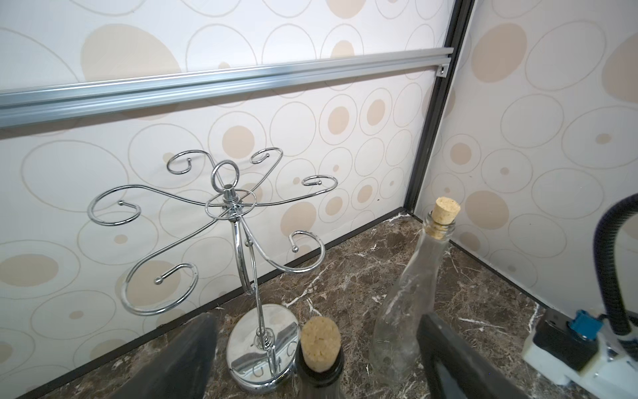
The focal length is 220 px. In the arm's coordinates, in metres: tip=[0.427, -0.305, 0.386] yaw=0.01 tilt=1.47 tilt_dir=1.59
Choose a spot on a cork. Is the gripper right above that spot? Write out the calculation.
Cork: pixel (320, 340)
Where the gripper would land: (317, 369)
Gap right in the image ≈ 0.002 m
Gap up in the image ≈ 0.010 m
Image right, in the arm's axes = (cos(yaw), sin(yaw)) = (cos(0.01), sin(0.01)) = (1.000, 0.010)
Image up, in the arm's axes = (-sin(yaw), cos(yaw)) = (-0.010, 1.000)
Move = gap right * image right + gap up * image up = 0.002 * (1.000, 0.010) + 0.010 * (-0.010, 1.000) = (0.002, 0.010) m
Target = tip + move = (0.427, -0.305) + (0.002, 0.010) = (0.429, -0.295) m
Distance to move = sqrt(0.002^2 + 0.010^2) = 0.010 m
Lined up (within 0.02 m)? 0.010 < 0.02, so yes
